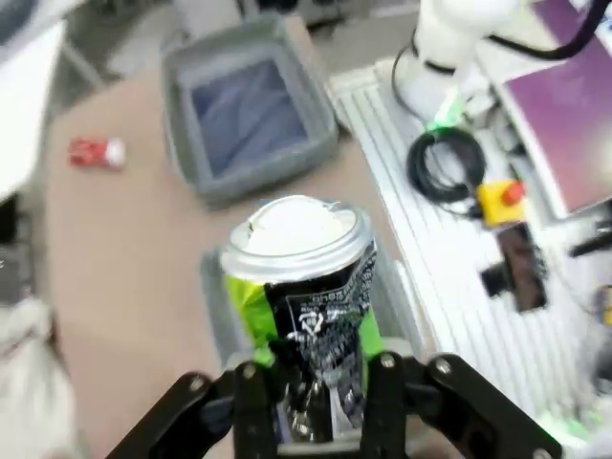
distance from camera to the dark can at column 301, row 277 (mm): 106
depth reading for the spot at column 101, row 322 (mm): 489
farther one between the spot at column 166, row 13 and the spot at column 535, row 14: spot at column 166, row 13
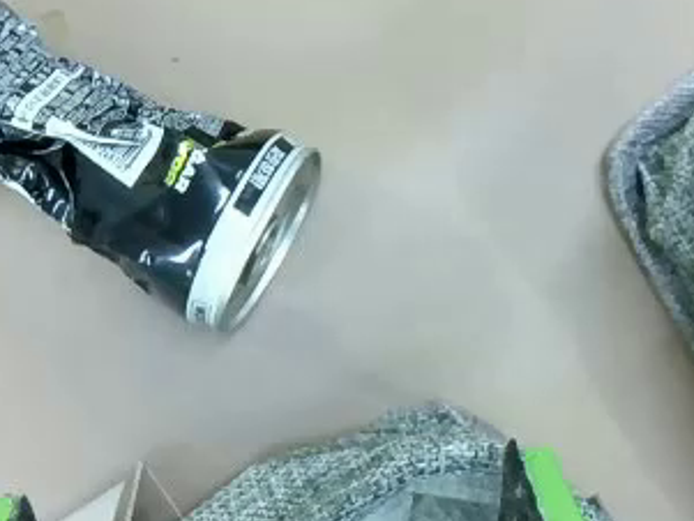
distance from camera to the crushed dark can at column 81, row 155 (mm): 200
depth reading for the spot at column 157, row 365 (mm): 242
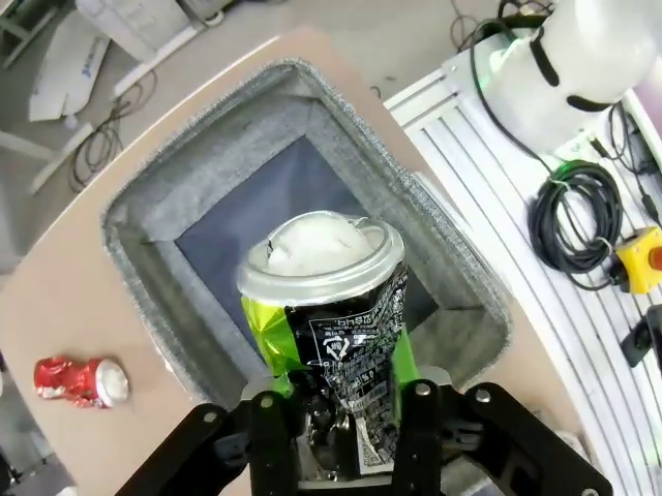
distance from camera to the basket at column 208, row 175 (mm): 333
depth reading for the dark can at column 325, row 299 (mm): 107
